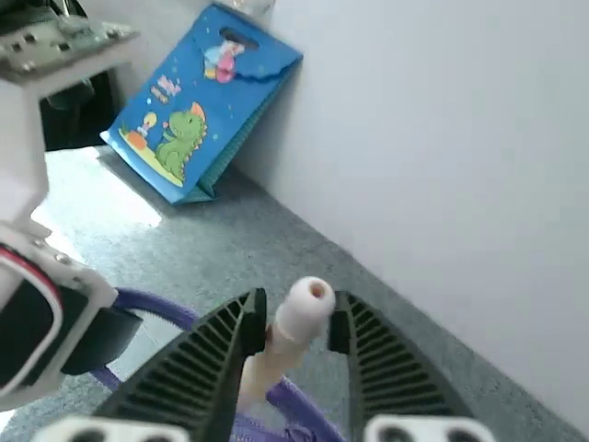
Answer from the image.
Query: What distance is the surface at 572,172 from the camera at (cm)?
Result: 36.7 cm
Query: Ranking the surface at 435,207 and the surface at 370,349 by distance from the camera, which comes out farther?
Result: the surface at 435,207
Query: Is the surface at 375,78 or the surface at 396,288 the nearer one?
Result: the surface at 375,78
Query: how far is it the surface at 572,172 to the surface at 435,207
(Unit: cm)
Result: 13.6 cm
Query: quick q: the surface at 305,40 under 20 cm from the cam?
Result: no
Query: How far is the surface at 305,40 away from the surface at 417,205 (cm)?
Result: 24.6 cm
